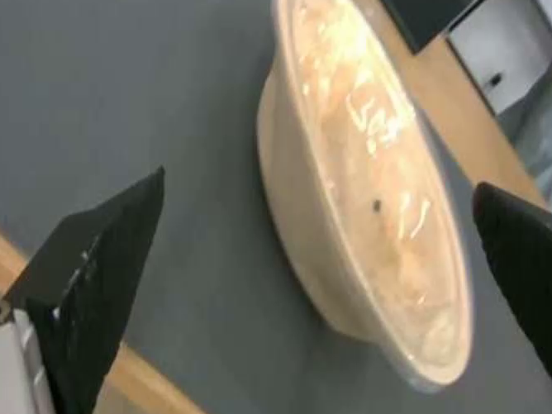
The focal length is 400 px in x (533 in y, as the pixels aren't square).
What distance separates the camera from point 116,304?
0.332 ft

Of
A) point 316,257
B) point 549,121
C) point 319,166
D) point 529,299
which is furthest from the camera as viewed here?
point 549,121

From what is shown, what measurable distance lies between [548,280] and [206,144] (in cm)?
19.7

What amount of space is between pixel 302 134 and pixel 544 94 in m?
1.381

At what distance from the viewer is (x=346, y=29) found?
0.287 m

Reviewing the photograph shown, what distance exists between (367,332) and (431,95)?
448 millimetres

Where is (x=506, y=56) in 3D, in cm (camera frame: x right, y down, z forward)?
(157.9, -77.1, 267.5)

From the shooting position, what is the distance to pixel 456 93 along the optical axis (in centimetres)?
68.6

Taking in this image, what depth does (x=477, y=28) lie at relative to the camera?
2.656 meters

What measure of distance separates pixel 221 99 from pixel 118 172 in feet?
0.289

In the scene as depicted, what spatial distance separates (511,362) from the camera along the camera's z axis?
0.464 metres

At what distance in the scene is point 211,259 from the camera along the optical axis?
22.8 cm

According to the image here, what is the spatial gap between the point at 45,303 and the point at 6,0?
173mm

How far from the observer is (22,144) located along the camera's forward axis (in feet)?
0.593

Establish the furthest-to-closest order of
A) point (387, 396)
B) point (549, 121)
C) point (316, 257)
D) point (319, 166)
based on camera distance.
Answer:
point (549, 121) > point (387, 396) > point (316, 257) > point (319, 166)

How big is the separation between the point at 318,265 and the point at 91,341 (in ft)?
0.495

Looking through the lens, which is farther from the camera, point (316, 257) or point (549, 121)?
point (549, 121)

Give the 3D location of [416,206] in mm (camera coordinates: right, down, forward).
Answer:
(100, -1, 285)

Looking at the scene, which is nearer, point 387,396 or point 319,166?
point 319,166

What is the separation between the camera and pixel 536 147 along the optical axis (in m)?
1.236

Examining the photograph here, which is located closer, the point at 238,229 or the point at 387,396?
the point at 238,229

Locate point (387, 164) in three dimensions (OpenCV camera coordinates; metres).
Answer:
(0.082, -0.023, 0.292)

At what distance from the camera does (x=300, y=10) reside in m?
0.255
